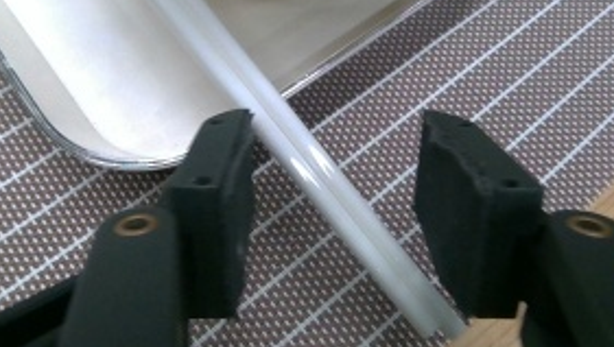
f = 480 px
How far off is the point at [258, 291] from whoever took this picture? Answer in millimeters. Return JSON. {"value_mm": 118}
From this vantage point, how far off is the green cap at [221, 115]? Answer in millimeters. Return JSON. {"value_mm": null}
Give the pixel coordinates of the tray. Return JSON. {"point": [40, 60]}
